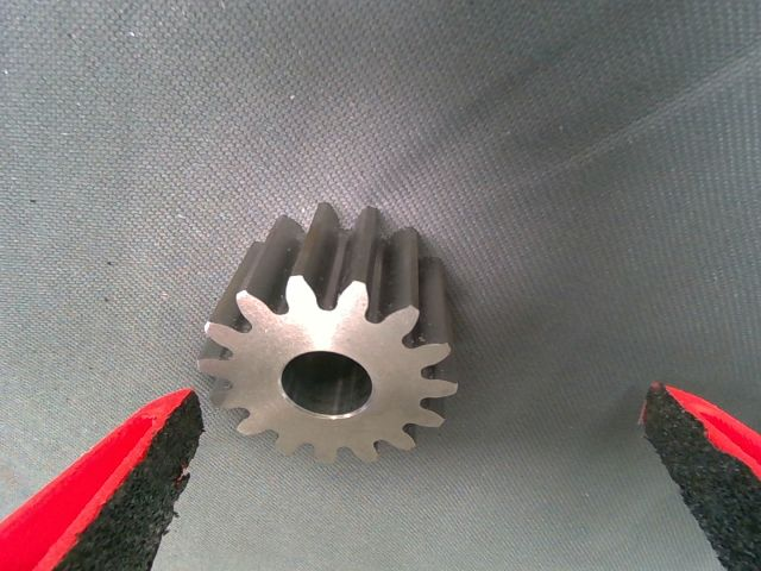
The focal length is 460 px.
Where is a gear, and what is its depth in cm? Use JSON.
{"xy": [328, 332], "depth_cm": 6.7}
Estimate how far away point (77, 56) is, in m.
0.07
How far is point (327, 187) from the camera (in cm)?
8.0
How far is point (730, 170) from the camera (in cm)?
7.6
